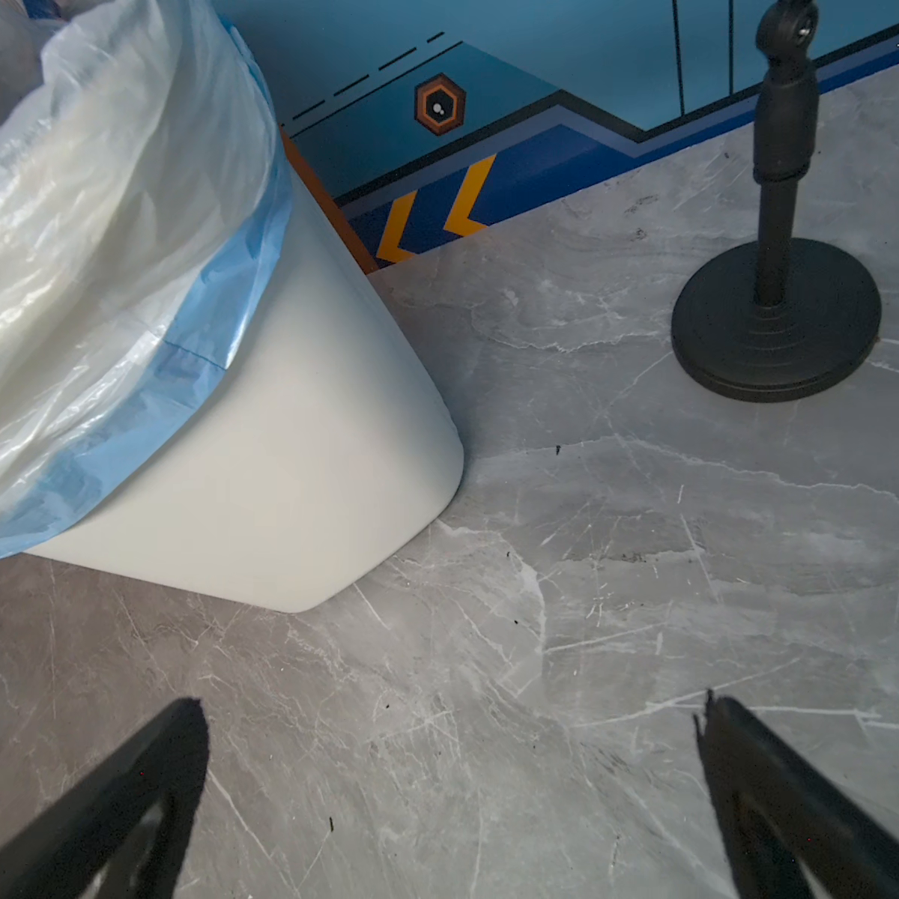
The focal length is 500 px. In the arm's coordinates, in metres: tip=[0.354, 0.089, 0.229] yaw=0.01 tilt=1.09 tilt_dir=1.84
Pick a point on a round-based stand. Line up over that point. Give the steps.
Round-based stand: pixel (778, 319)
Spot straight below the gripper: (630, 754)
Error right in the image ≈ 0.131 m
Error up in the image ≈ 0.211 m
Image right, in the arm's axes = (cos(yaw), sin(yaw)) = (cos(0.01), sin(0.01)) = (1.000, 0.010)
Image up, in the arm's axes = (-sin(yaw), cos(yaw)) = (-0.010, 1.000)
Move = error right × image right + error up × image up = 0.131 × (1.000, 0.010) + 0.211 × (-0.010, 1.000) = (0.129, 0.212) m
Goal = tip + move = (0.354, 0.089) + (0.129, 0.212) = (0.483, 0.301) m
Distance to move = √(0.129² + 0.212²) = 0.248 m
Lined up already (within 0.02 m)? 0.248 ≥ 0.02, so no
